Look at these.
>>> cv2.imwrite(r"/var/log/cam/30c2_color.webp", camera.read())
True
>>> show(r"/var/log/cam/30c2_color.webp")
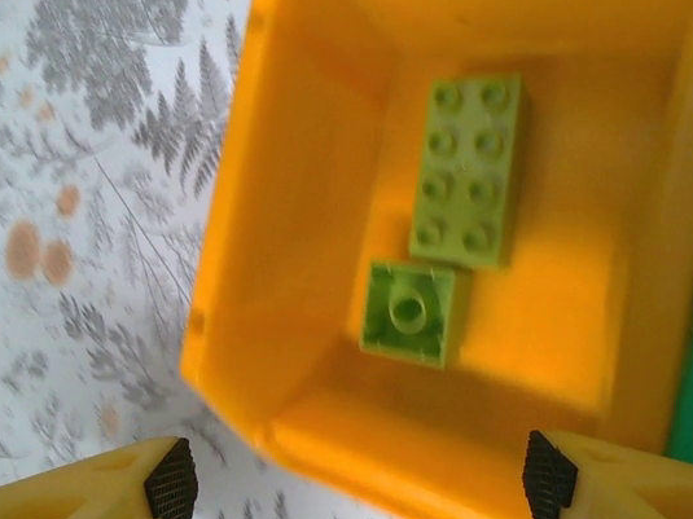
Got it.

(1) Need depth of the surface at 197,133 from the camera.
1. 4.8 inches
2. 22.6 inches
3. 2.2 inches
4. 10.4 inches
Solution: 4
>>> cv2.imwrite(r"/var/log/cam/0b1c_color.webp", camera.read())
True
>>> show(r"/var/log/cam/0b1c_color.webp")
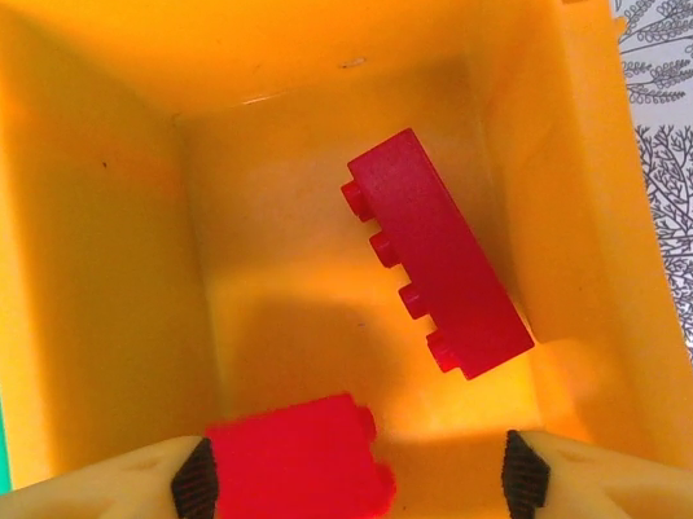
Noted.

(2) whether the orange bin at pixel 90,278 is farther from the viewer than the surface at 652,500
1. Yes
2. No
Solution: 1
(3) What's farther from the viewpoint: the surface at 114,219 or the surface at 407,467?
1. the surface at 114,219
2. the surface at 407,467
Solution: 2
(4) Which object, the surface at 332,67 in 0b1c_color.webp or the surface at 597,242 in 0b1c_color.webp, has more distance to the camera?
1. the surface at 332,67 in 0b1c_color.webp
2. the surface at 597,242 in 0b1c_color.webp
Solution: 1
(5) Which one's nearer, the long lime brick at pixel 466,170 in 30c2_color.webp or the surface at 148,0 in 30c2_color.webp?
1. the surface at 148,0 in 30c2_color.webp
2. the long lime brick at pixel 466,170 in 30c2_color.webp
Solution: 2
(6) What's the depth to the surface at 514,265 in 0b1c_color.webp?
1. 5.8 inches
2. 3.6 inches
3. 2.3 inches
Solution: 1
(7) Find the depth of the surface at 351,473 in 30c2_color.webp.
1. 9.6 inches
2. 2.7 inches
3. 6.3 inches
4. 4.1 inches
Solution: 3
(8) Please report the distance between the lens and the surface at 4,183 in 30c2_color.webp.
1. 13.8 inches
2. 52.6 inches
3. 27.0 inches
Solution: 1
